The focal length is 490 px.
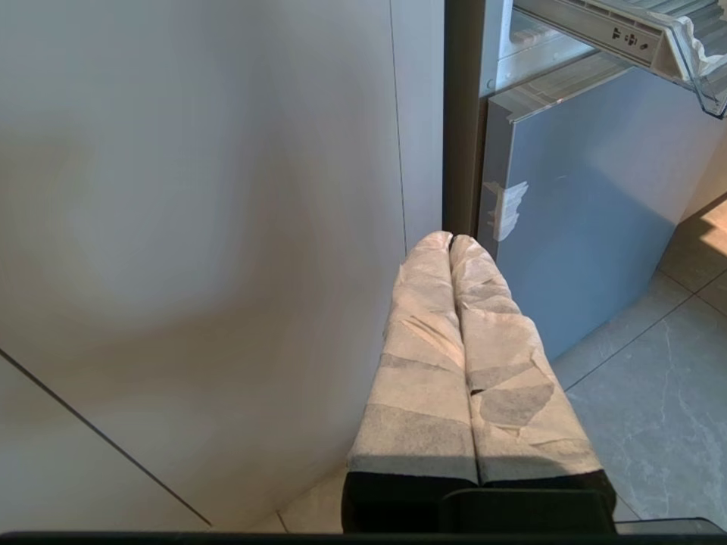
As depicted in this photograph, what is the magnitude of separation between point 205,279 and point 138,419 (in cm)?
22.2

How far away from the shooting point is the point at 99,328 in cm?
53.2

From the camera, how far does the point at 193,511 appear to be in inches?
33.98

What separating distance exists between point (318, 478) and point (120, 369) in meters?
0.604

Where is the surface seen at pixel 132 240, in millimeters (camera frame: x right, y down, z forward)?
(-217, -31, 489)

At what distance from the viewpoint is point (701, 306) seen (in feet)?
4.158

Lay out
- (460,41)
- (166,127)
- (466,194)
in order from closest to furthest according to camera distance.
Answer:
(166,127) → (460,41) → (466,194)

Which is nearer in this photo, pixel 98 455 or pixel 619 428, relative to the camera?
pixel 98 455

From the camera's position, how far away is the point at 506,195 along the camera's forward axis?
0.639 meters

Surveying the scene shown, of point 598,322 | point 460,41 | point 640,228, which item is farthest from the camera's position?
point 598,322

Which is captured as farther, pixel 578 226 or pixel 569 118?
pixel 578 226

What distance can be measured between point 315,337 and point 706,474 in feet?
2.969

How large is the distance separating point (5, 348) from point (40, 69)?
267 mm

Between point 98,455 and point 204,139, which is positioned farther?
point 98,455

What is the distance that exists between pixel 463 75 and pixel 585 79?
15.8 centimetres

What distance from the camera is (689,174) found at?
0.949m

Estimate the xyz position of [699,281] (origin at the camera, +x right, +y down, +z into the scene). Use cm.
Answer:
(93.0, 2.3, 131.7)

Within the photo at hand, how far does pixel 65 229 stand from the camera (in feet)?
1.475

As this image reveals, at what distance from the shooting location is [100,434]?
0.628 m

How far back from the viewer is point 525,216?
0.698 meters

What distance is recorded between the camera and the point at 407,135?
603 millimetres

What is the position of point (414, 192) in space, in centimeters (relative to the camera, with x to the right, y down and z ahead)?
(6.8, -10.9, 67.2)

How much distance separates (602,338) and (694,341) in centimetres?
23.1
